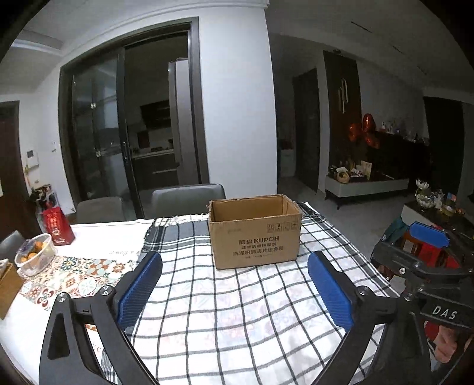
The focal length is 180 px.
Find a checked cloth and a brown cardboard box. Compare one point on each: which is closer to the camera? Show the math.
Checked cloth: at (260, 325), depth ≈ 31.0 cm
Brown cardboard box: at (252, 232), depth ≈ 43.4 cm
Comparison: 31.0 < 43.4
Closer to the camera: checked cloth
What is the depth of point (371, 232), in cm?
165.6
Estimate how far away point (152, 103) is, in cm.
296.2
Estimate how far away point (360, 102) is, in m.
2.022
